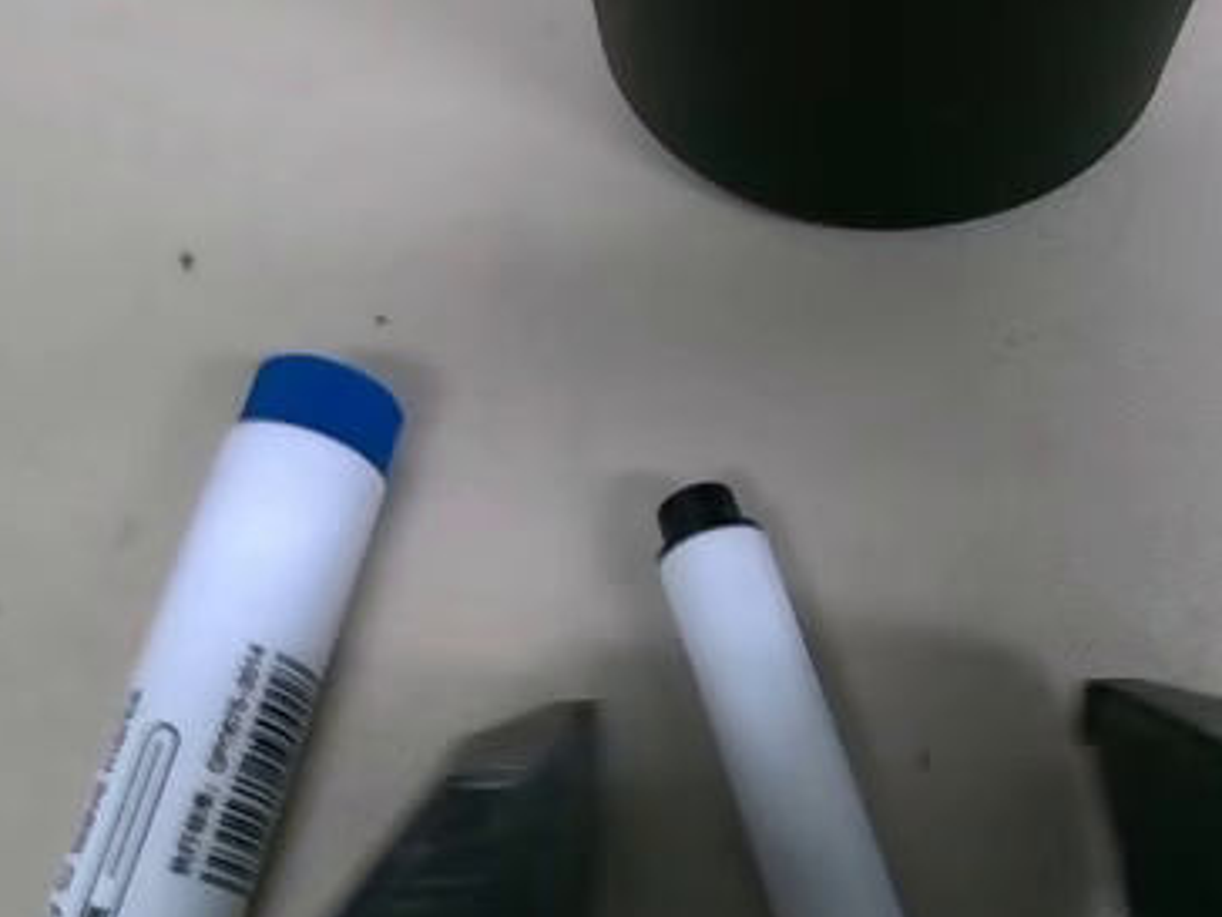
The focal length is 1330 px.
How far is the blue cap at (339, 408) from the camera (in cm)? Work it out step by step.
Actual size ≈ 1.3 cm
Edges: (257, 376), (398, 431)
Apparent size = sqrt((398 - 257)^2 + (431 - 376)^2) = 151 px
Depth = focal length * actual size / apparent size = 1330 * 1.3 / 151 = 11.5 cm
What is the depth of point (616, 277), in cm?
13.3
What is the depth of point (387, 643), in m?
0.118
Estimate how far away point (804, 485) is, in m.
0.123
